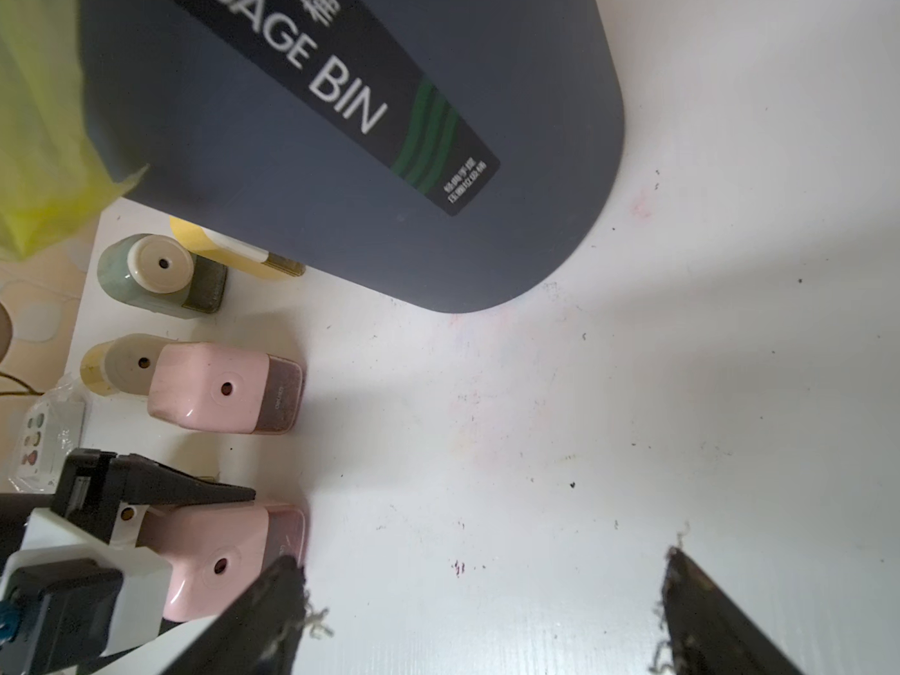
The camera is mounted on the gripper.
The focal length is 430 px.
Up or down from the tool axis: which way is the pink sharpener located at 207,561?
down
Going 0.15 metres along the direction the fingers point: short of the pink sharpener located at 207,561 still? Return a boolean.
false
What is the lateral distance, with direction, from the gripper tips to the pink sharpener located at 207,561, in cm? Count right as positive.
-16.3
